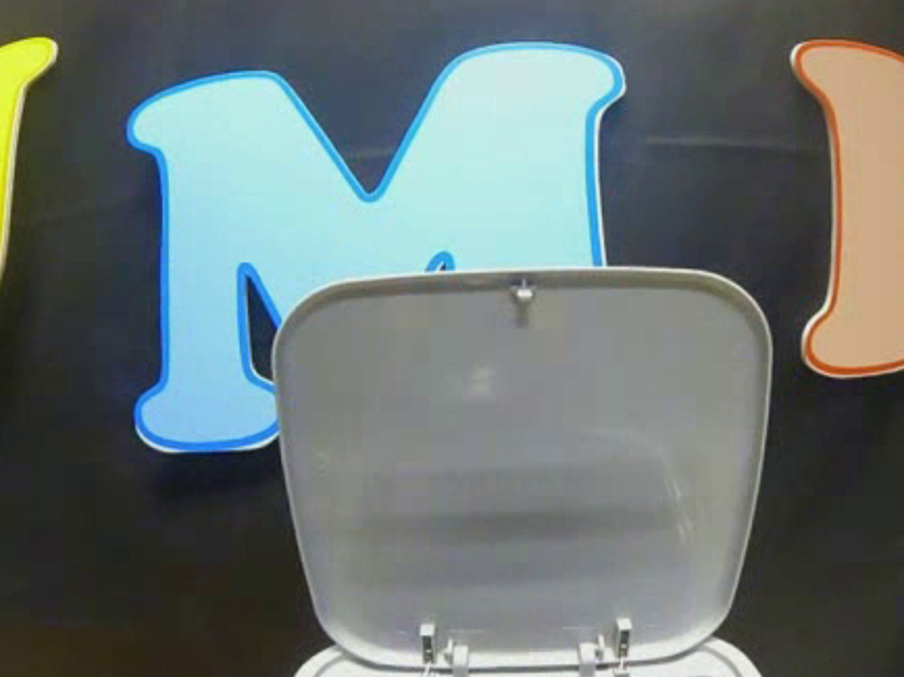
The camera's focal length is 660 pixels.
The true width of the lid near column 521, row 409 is 189 mm.
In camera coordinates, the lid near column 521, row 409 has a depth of 244 mm.
